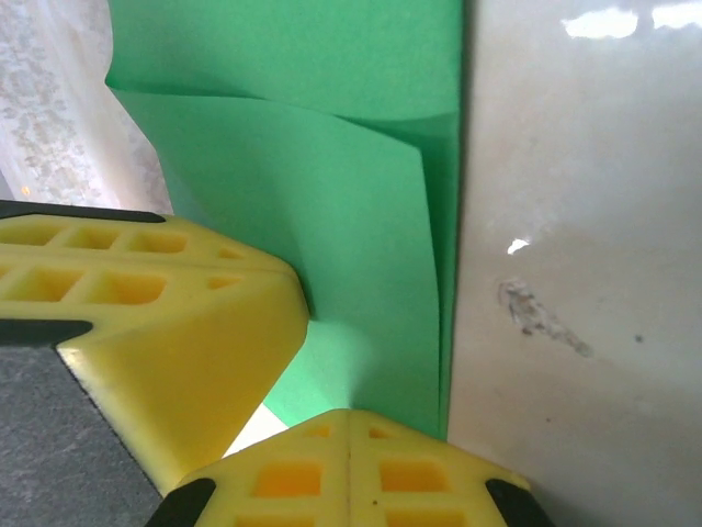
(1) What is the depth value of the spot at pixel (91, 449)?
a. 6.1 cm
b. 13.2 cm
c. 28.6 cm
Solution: a
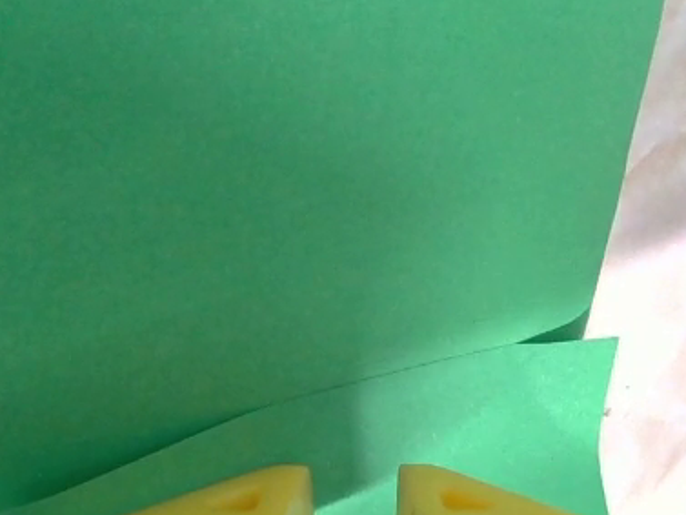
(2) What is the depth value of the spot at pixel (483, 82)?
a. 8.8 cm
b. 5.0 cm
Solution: a
